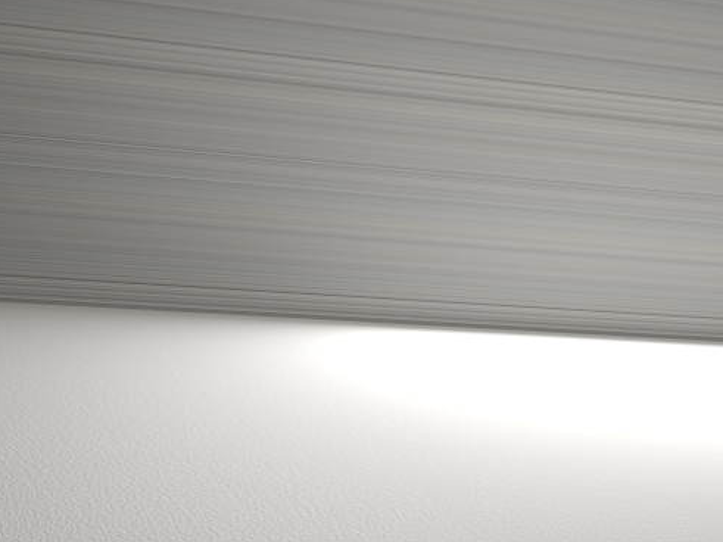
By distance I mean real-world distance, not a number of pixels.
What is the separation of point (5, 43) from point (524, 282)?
220 centimetres

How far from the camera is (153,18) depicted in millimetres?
4535

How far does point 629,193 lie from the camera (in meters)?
5.30

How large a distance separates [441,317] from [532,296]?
1.28 feet

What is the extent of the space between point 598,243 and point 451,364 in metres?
1.29

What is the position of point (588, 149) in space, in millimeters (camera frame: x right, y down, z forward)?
(883, -478, 5213)

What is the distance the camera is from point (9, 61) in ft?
14.4

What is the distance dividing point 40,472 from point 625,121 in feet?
11.1

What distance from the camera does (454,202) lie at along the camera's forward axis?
5043 mm

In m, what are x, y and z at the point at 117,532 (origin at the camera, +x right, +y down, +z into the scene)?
(-0.41, 0.44, 2.19)

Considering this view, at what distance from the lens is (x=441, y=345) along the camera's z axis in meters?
4.62

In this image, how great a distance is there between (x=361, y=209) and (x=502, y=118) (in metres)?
0.67

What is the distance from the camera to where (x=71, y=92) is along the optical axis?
14.6ft

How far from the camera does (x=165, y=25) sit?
4554 mm

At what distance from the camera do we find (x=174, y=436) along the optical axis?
9.46ft

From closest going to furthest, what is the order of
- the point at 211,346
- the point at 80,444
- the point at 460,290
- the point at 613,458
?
the point at 80,444
the point at 613,458
the point at 211,346
the point at 460,290

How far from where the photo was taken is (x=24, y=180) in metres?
4.45

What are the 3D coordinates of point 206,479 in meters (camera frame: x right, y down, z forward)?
(-0.31, 0.41, 2.58)

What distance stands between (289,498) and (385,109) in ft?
8.55

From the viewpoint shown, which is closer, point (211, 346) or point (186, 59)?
point (211, 346)

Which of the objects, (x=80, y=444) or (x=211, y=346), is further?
(x=211, y=346)

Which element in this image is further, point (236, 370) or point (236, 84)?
point (236, 84)

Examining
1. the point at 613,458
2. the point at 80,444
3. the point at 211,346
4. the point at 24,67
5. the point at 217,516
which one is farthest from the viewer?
the point at 24,67
